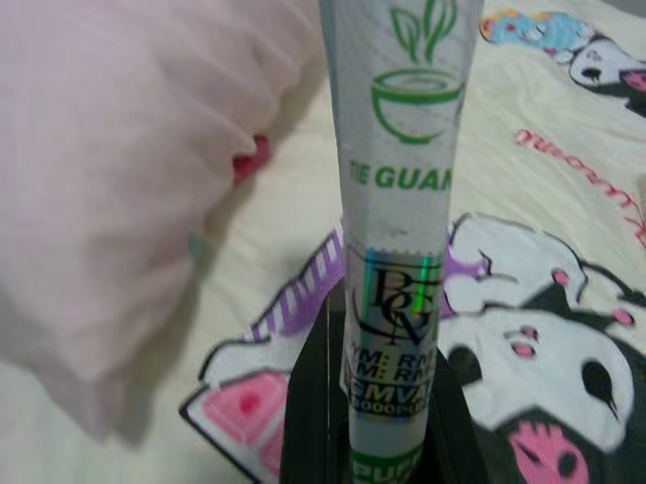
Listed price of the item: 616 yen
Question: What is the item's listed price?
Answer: 616 yen

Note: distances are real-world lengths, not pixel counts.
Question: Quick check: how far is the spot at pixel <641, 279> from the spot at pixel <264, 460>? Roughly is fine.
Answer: 257 millimetres

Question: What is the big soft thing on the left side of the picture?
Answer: It looks like a pale pink pillow or cushion.

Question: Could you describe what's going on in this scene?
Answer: A slim packet with green and black printing is held upright by a dark gripper in the middle of the view. Behind it is a cream-colored fabric, like bedding, printed with black-and-white cartoon characters. Something pale pink and soft rests to the left.

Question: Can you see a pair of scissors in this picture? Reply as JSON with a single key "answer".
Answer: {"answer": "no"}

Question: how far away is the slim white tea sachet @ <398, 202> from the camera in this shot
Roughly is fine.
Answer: 52 millimetres

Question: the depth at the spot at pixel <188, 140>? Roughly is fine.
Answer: 166 millimetres

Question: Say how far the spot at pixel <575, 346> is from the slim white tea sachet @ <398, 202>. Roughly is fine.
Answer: 207 millimetres

